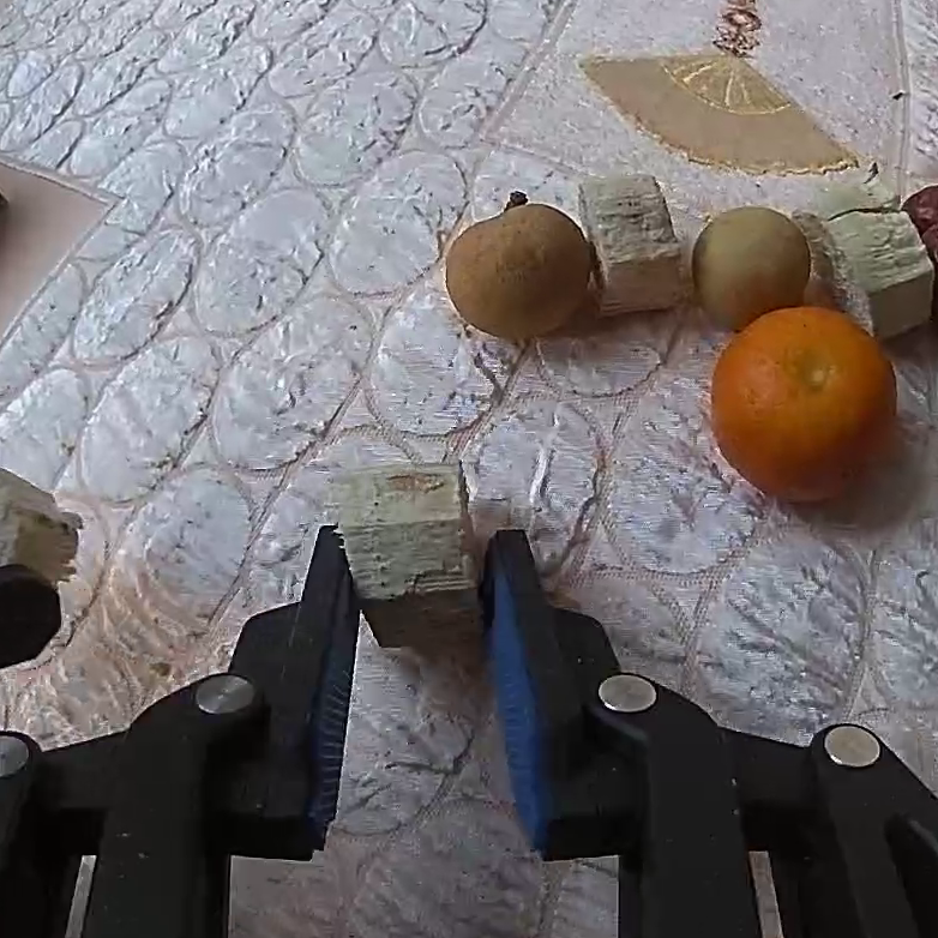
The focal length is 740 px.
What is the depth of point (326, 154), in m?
0.191
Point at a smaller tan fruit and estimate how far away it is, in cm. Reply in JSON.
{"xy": [750, 253], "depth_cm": 12.7}
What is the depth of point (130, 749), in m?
0.067
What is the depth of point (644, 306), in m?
0.142
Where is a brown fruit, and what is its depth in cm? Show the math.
Pixel: (517, 269)
Opposite edges: (462, 315), (579, 229)
Span in the image = √((579 - 462)² + (315 - 229)²) = 145 px
Real span ≈ 2.8 cm
Distance from the camera = focal length × real span / span in the image = 740 × 2.8 / 145 = 14.3 cm
